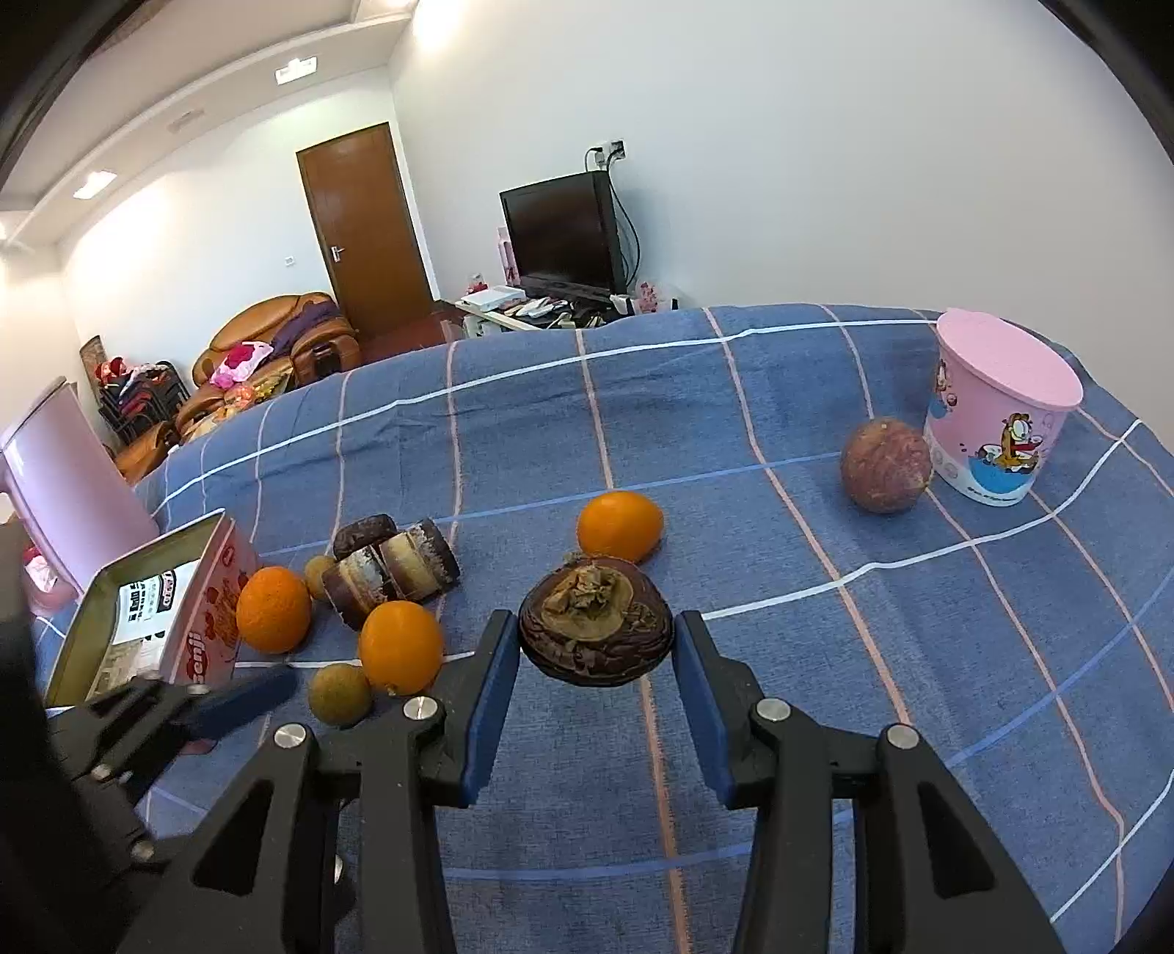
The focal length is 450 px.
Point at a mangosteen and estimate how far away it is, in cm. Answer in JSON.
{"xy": [596, 630], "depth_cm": 10.6}
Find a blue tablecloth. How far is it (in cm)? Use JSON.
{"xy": [844, 685], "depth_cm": 13.8}
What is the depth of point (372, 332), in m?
3.610
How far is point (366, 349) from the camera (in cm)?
342.6
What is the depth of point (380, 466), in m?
0.274
